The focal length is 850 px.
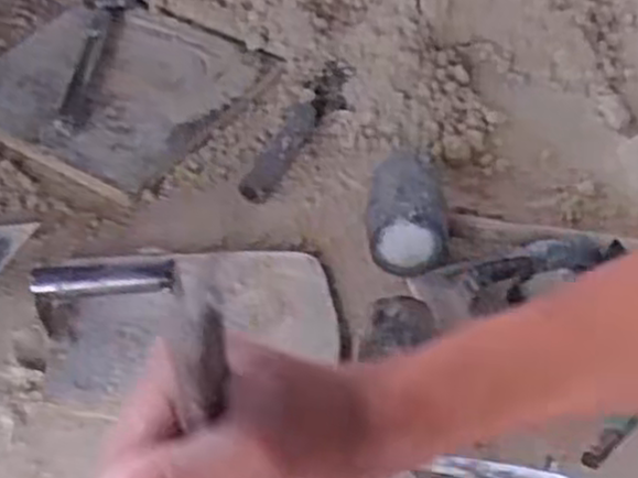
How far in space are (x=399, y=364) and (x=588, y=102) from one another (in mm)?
704

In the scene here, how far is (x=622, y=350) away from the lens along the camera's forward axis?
0.977 feet

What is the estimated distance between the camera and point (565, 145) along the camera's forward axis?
0.874 metres

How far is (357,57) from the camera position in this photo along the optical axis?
92.1cm

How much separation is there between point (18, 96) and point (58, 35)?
3.96 inches

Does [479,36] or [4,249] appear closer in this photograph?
[4,249]

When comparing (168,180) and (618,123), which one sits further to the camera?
(618,123)

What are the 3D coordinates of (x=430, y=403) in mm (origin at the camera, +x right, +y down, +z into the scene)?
(39, 57, 290)

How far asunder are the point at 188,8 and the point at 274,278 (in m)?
0.395

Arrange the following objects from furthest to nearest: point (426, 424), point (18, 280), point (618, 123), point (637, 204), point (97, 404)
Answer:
point (618, 123)
point (637, 204)
point (18, 280)
point (97, 404)
point (426, 424)

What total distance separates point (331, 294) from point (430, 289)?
0.280 ft

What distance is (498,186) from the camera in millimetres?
827

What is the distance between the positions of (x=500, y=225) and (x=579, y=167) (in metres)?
0.159

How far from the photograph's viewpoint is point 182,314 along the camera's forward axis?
700mm

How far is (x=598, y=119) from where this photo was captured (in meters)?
0.906

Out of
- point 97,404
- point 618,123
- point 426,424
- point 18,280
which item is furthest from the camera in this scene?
point 618,123

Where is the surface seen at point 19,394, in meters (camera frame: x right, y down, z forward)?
(-0.228, 0.119, 0.657)

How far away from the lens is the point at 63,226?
775 millimetres

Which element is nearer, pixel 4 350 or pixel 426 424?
pixel 426 424

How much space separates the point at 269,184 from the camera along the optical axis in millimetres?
794

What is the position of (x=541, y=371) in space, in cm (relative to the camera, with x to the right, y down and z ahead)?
(8.0, 4.8, 29.8)

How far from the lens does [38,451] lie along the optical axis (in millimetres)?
627

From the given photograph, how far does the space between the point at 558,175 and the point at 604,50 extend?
20.5 centimetres
